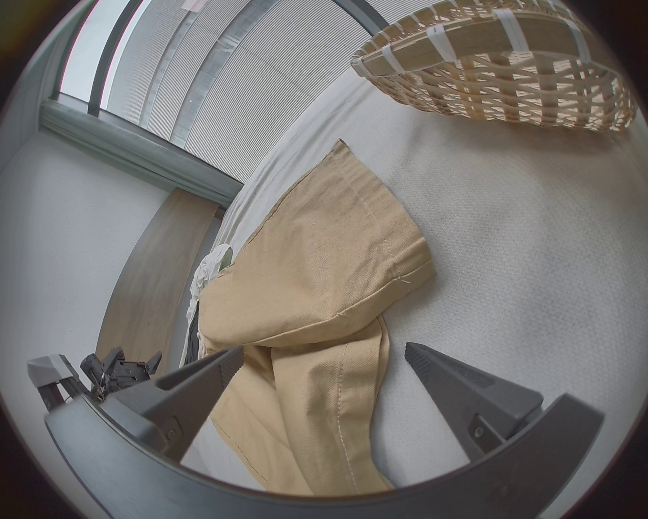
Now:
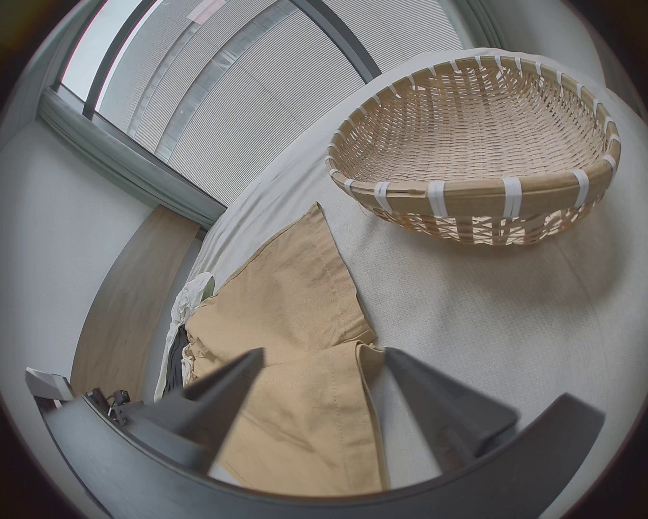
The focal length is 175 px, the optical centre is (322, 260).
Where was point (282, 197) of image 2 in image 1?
[300, 151]
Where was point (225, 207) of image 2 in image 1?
[243, 183]
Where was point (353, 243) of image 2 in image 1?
[393, 162]
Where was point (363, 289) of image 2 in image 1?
[415, 209]
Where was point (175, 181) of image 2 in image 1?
[190, 162]
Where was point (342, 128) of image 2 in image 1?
[363, 47]
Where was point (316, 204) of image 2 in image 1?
[339, 140]
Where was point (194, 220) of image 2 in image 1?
[212, 200]
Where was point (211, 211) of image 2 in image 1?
[229, 189]
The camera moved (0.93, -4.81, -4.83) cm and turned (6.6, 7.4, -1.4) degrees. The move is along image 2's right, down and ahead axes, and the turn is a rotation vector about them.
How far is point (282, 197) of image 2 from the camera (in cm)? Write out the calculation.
In image 1: (300, 151)
Lens distortion: too large to triangulate
Depth ≈ 42.9 cm
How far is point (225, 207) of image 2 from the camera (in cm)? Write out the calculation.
In image 1: (243, 183)
Lens distortion: too large to triangulate
Depth ≈ 122.4 cm
